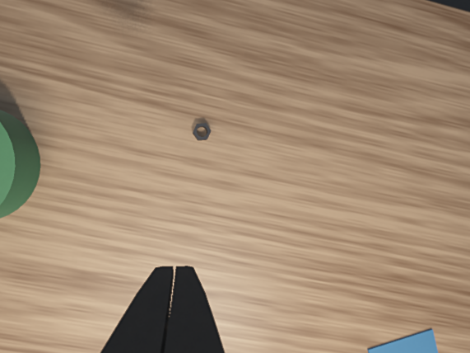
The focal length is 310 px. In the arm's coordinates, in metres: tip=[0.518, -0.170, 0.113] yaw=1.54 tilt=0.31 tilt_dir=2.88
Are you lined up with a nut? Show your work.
Nut: pixel (206, 128)
Spot straight below the gripper: (176, 207)
Offset right in the picture ≈ 0.031 m
Offset up in the picture ≈ 0.079 m
Picture right, in the arm's axes = (cos(yaw), sin(yaw)) = (cos(1.54), sin(1.54)) = (0.031, 1.000)
Picture up, in the arm's axes = (-sin(yaw), cos(yaw)) = (-1.000, 0.031)
Move = offset right · picture right + offset up · picture up = 0.031 · (0.031, 1.000) + 0.079 · (-1.000, 0.031) = (-0.078, 0.033) m
Goal = tip + move = (0.518, -0.170) + (-0.078, 0.033) = (0.440, -0.137) m
Distance to move = √((-0.078)² + 0.033²) = 0.085 m
Lined up (within 0.02 m)? 0.085 ≥ 0.02, so no
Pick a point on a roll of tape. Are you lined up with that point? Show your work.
Roll of tape: pixel (7, 168)
Spot straight below the gripper: (176, 207)
Offset right in the picture ≈ -0.135 m
Offset up in the picture ≈ 0.041 m
Picture right, in the arm's axes = (cos(yaw), sin(yaw)) = (cos(1.54), sin(1.54)) = (0.031, 1.000)
Picture up, in the arm's axes = (-sin(yaw), cos(yaw)) = (-1.000, 0.031)
Move = offset right · picture right + offset up · picture up = -0.135 · (0.031, 1.000) + 0.041 · (-1.000, 0.031) = (-0.045, -0.134) m
Goal = tip + move = (0.518, -0.170) + (-0.045, -0.134) = (0.473, -0.304) m
Distance to move = √((-0.045)² + (-0.134)²) = 0.141 m
Lined up (within 0.02 m)? 0.141 ≥ 0.02, so no
